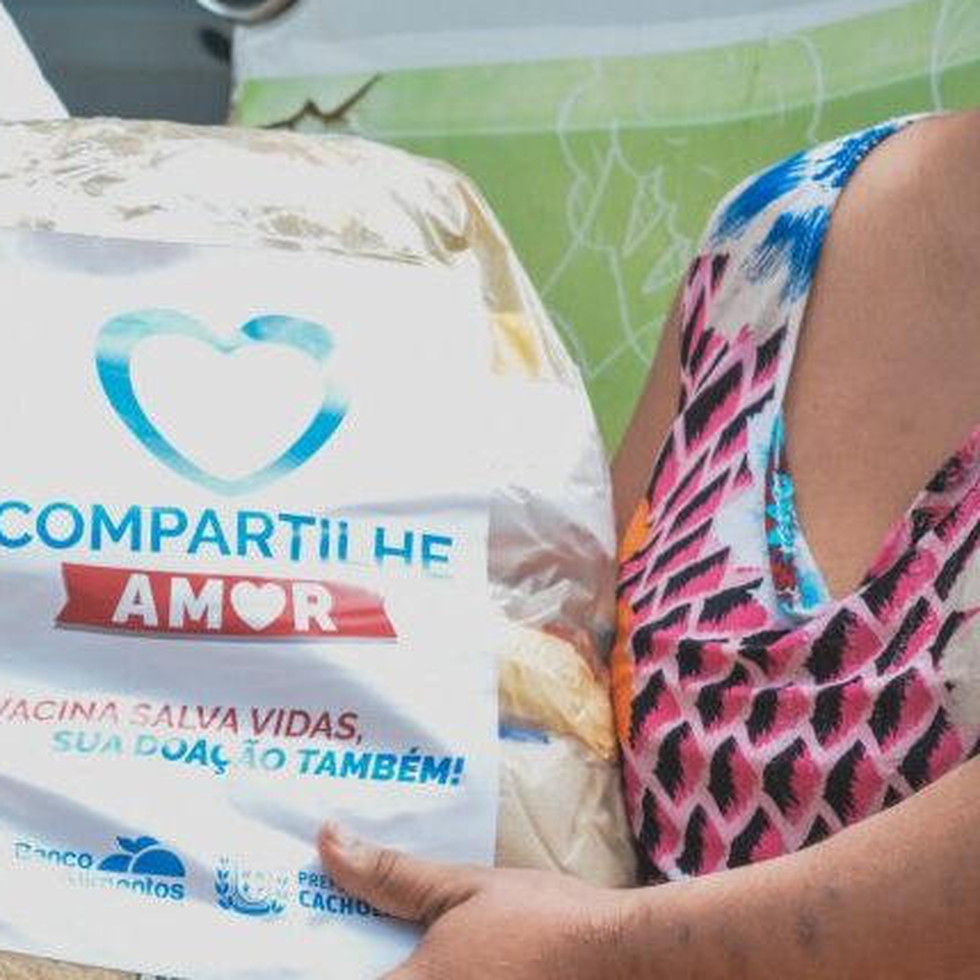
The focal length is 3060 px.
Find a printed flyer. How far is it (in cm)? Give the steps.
Pixel: (215, 599)
Edges: (195, 976), (229, 250)
Size in pixels = √((229 - 195)² + (976 - 250)²) = 727 px
True size ≈ 28.6 cm
Distance = focal length × true size / size in pixels = 3060 × 28.6 / 727 = 120.4 cm
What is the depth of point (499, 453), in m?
1.257
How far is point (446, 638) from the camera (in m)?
1.217
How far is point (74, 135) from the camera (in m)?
1.302
